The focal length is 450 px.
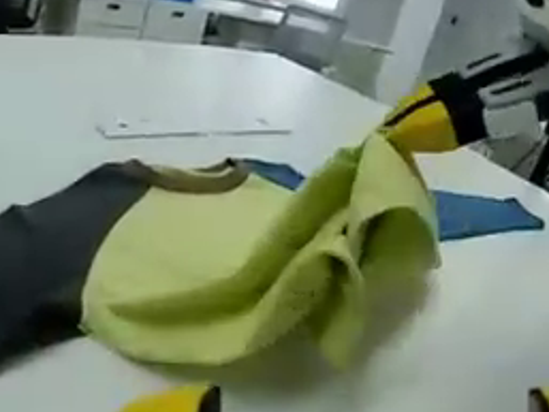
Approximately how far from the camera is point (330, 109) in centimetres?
87.9

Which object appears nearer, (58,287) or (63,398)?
(63,398)

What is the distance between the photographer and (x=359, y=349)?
29.0 cm

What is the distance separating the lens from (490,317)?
0.353 m

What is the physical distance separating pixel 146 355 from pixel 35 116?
1.293 feet

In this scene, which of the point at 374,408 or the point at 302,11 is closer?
the point at 374,408

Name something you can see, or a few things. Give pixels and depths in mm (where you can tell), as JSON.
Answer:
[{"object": "thin white strip", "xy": [197, 127], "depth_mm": 593}, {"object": "blue template", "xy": [485, 212], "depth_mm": 579}, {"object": "garment", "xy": [242, 263]}]

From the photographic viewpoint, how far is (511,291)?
0.400m

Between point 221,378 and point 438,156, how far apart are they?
66.3 centimetres

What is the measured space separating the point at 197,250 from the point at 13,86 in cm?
45.3

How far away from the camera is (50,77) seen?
0.637m

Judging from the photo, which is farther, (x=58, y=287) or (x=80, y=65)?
(x=80, y=65)

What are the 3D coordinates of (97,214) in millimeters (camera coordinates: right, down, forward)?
(-146, 7, 349)

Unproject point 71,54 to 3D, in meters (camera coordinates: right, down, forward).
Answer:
(-0.411, -0.288, 0.790)

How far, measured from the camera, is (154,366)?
0.782 feet

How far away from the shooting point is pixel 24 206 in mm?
332

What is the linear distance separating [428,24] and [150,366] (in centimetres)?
506.1

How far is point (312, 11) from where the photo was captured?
9.265 feet
